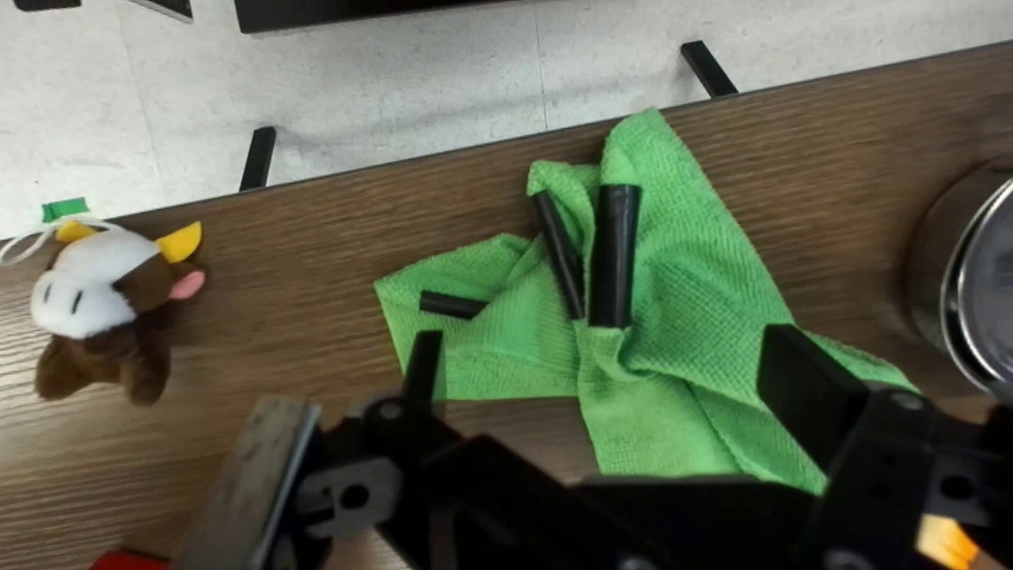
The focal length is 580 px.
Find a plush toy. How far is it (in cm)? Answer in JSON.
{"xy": [117, 274], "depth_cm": 21.7}
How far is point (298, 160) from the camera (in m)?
0.962
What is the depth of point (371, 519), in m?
0.115
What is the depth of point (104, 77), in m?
0.914
